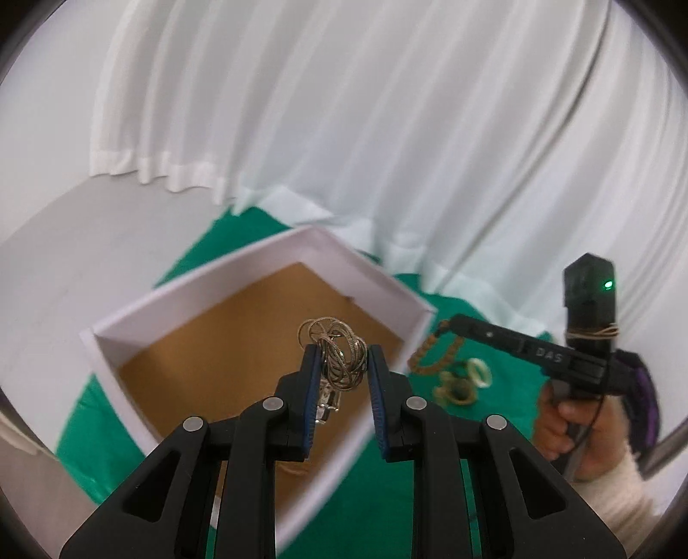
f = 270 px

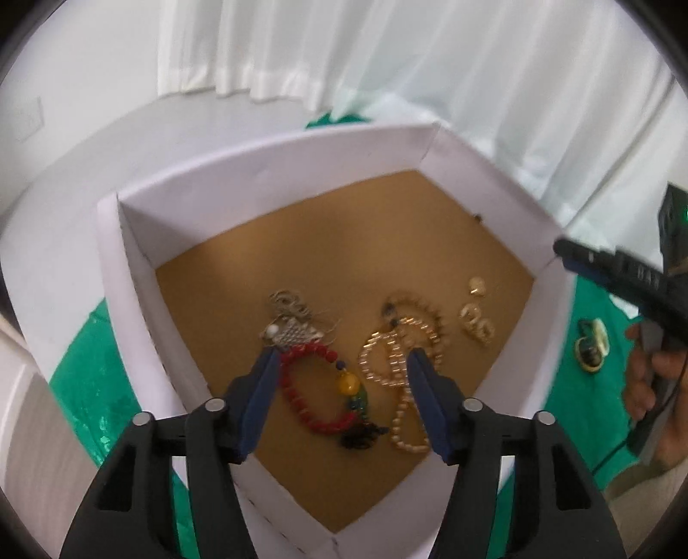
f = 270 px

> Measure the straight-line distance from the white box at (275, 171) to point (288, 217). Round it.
roughly 6 centimetres
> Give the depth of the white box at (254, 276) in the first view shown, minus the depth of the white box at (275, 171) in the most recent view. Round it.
23 centimetres
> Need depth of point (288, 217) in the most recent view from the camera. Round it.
roughly 30 centimetres
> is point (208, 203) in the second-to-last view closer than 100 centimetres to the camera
yes
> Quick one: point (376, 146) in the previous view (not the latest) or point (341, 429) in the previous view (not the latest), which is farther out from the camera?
point (376, 146) in the previous view (not the latest)
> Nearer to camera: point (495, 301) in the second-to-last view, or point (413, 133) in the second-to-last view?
point (413, 133) in the second-to-last view
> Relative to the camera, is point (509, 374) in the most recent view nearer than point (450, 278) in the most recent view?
yes
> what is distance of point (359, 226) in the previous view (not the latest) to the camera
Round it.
roughly 70 centimetres
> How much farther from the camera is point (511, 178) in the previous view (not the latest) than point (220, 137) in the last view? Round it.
12 centimetres
